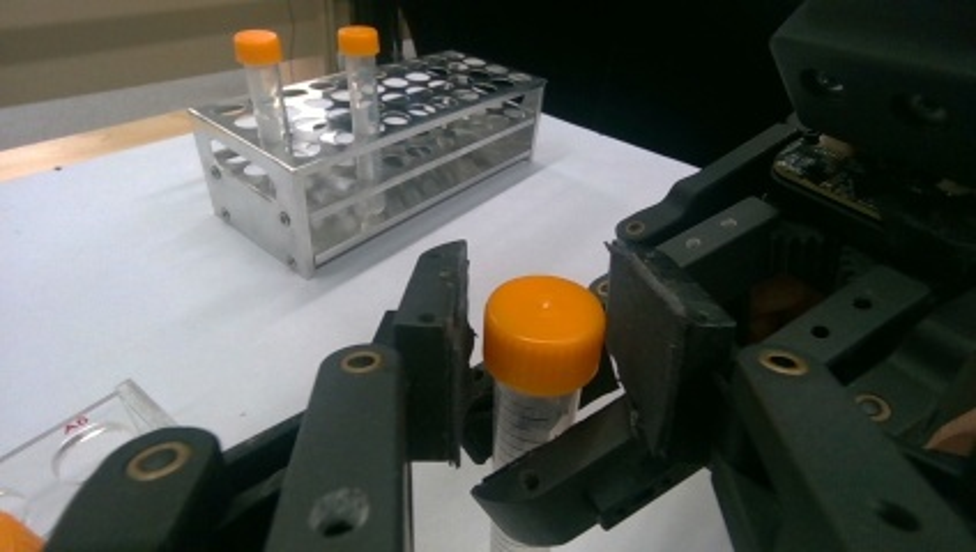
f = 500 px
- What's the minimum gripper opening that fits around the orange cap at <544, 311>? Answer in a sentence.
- Measured across, the orange cap at <544, 311> comes to 2.0 centimetres.
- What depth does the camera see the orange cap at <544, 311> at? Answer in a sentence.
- From the look of it, the orange cap at <544, 311> is 8.8 centimetres from the camera.
